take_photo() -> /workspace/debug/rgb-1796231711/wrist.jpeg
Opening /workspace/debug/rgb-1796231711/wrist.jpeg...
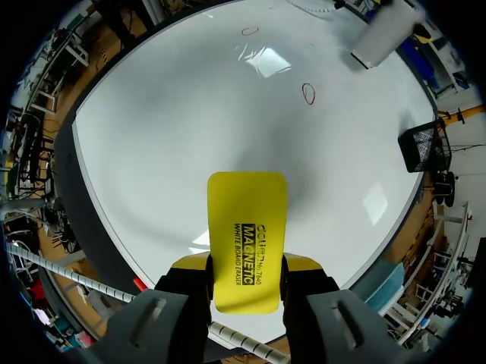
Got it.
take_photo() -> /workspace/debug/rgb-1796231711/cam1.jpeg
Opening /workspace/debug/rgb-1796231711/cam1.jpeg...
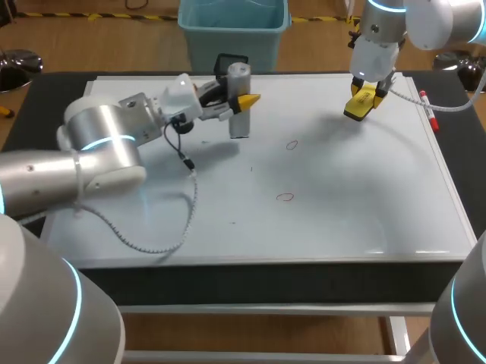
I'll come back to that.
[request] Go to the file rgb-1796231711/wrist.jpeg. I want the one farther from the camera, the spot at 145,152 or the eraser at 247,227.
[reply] spot at 145,152
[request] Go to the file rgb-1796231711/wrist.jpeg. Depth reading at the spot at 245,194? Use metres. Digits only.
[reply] 0.089
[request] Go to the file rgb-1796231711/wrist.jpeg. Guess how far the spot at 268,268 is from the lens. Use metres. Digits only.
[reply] 0.089
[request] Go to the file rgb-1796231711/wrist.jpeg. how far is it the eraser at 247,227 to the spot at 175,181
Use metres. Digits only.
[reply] 0.121
